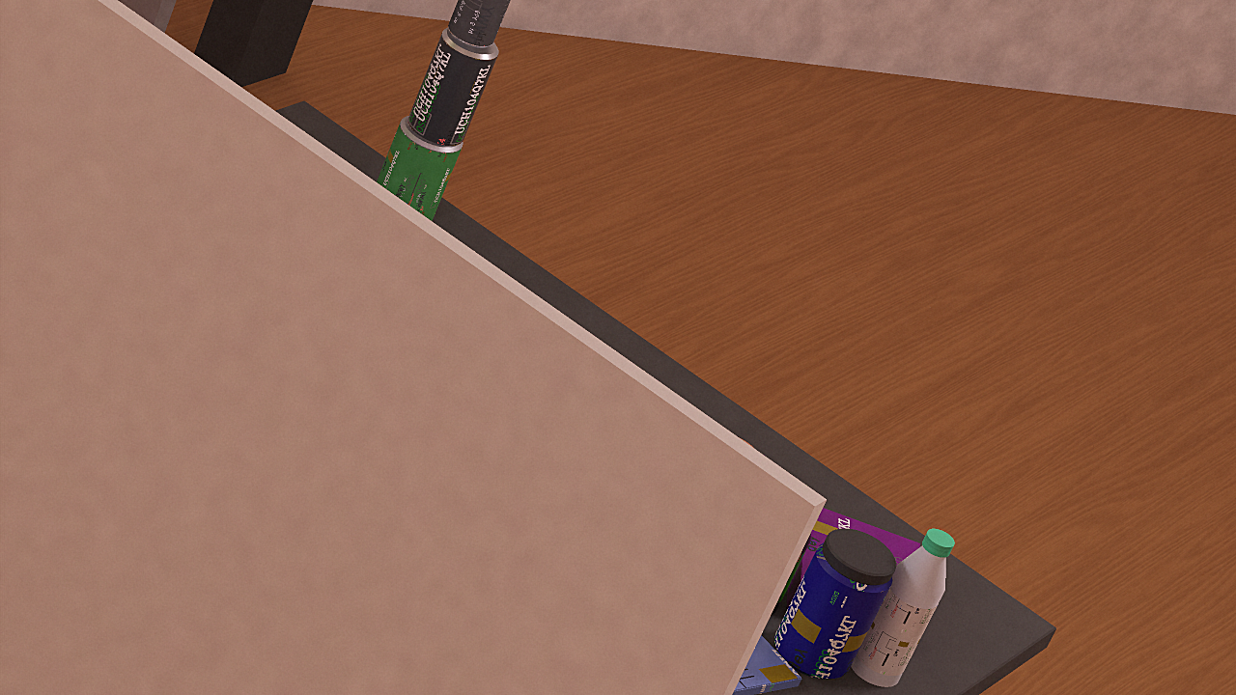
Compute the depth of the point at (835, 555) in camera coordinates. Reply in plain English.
Looks like 397 centimeters.
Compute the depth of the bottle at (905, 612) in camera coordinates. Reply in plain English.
Looks like 401 centimeters.
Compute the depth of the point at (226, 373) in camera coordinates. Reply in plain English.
Looks like 358 centimeters.
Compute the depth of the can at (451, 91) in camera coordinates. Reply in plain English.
Looks like 439 centimeters.
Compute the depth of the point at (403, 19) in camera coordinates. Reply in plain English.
Looks like 656 centimeters.
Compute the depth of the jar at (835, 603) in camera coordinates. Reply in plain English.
Looks like 398 centimeters.
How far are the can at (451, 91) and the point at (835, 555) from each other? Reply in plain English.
Around 76 centimeters.
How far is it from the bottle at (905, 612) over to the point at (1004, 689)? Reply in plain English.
They're about 155 centimeters apart.
